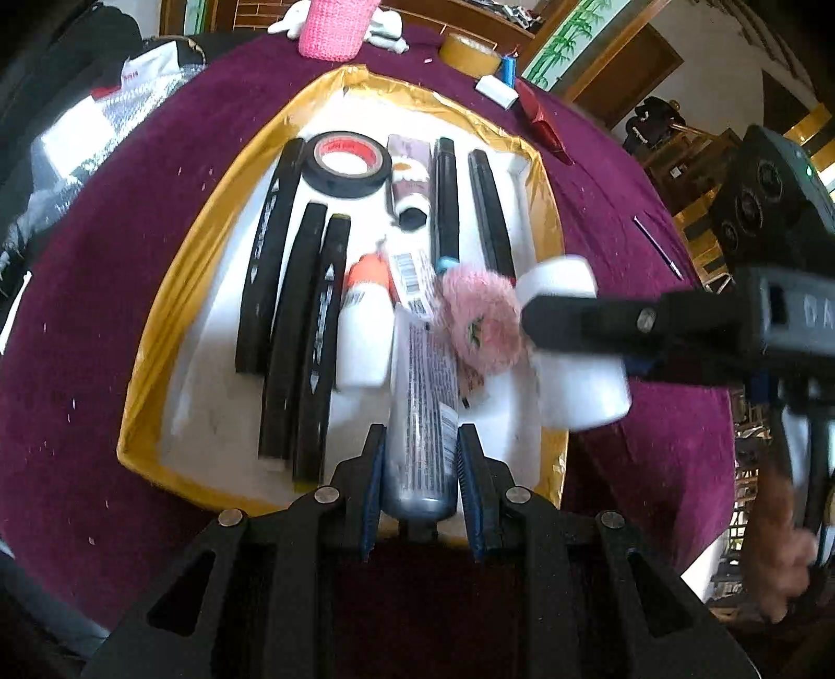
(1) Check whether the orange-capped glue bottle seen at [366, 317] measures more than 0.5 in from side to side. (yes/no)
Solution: yes
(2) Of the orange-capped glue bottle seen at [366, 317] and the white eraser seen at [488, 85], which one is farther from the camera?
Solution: white eraser
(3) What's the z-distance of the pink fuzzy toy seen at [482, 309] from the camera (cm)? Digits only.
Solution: 15.1
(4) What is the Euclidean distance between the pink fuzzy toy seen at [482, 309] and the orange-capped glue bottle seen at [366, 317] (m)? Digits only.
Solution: 0.055
